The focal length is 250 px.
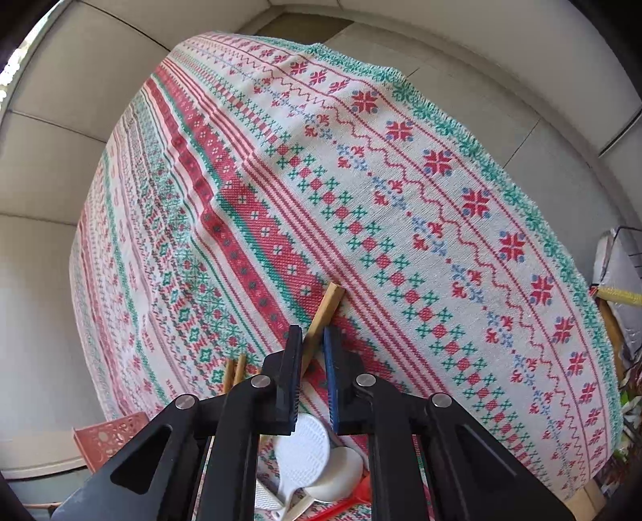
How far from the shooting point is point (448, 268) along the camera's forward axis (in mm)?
109

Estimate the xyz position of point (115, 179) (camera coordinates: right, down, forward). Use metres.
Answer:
(-0.310, -0.128, 0.263)

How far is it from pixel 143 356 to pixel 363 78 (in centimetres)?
30.3

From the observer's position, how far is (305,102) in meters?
0.147

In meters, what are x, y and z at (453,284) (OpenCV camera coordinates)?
(0.064, 0.011, 0.108)

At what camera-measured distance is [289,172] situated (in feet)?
0.471

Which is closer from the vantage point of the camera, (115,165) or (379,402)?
(379,402)

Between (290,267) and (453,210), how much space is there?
0.306 ft

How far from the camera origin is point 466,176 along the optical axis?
10.7 centimetres

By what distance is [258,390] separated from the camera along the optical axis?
0.236 feet

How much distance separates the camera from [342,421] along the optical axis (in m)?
0.065

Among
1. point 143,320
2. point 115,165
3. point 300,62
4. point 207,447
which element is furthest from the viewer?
point 115,165

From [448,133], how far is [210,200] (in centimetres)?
15.9

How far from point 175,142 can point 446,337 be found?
0.932 feet

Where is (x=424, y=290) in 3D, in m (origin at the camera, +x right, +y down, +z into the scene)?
(0.051, 0.014, 0.113)

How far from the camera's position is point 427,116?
11.7cm

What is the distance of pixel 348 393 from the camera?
75 mm

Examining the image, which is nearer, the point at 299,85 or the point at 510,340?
the point at 510,340

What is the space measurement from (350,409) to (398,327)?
0.057 meters

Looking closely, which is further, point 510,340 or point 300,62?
point 300,62

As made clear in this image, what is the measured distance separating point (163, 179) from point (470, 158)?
0.843 ft

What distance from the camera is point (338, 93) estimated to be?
0.420 feet

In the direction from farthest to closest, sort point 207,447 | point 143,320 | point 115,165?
1. point 115,165
2. point 143,320
3. point 207,447
